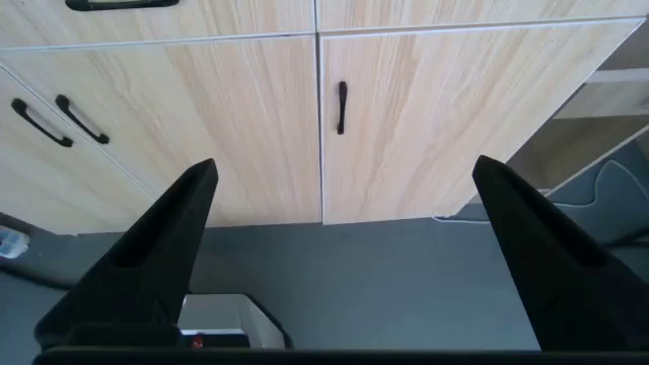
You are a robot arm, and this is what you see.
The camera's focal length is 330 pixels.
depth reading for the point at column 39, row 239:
1087 millimeters
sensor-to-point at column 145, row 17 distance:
402 millimeters
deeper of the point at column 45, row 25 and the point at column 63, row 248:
the point at column 63, row 248
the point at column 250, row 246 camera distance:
1088 millimeters
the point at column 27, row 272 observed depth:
1041 millimeters
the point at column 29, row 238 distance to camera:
1093 millimeters
